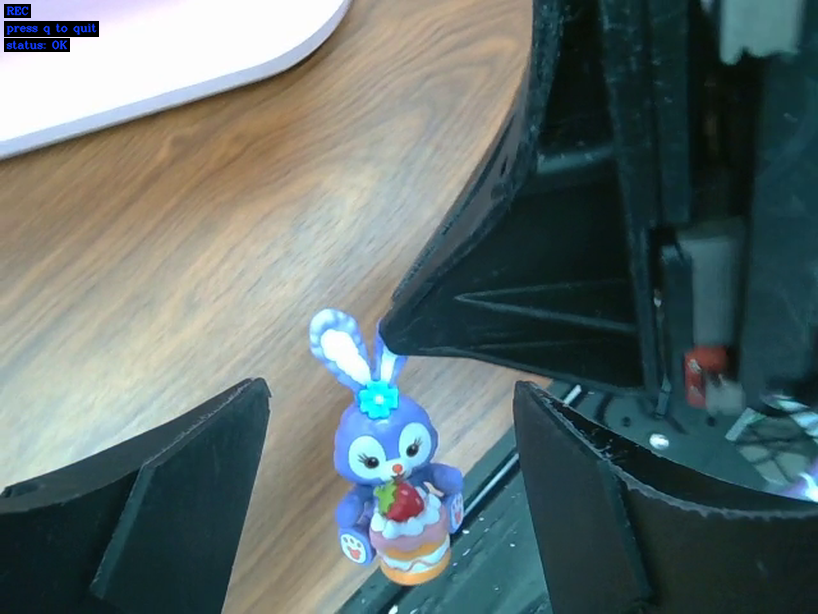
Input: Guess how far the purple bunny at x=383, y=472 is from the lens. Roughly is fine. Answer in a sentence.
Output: The depth is 7 inches.
